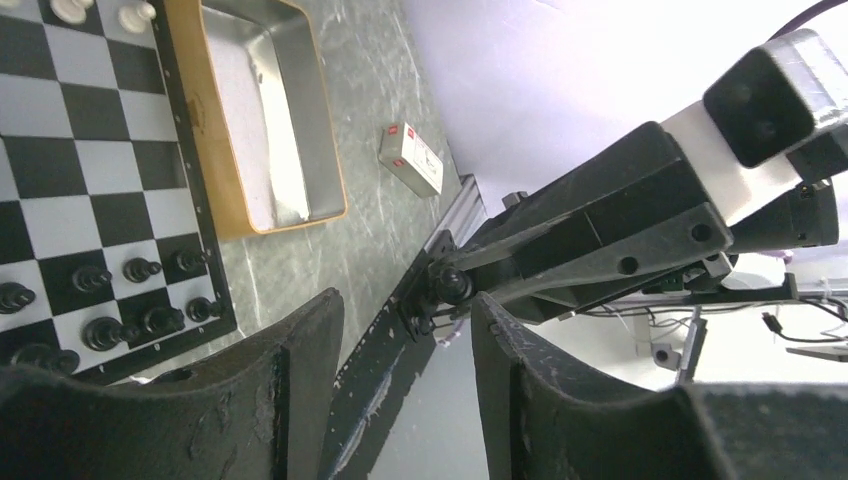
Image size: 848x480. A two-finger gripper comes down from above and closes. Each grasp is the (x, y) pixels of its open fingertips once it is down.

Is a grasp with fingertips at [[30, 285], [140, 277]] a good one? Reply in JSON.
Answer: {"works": true}

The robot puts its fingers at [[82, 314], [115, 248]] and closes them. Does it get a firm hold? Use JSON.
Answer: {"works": true}

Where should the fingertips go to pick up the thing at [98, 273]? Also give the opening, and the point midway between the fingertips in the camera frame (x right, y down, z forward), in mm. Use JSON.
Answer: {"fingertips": [[42, 279], [132, 279]], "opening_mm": 45, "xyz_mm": [-186, 21, 240]}

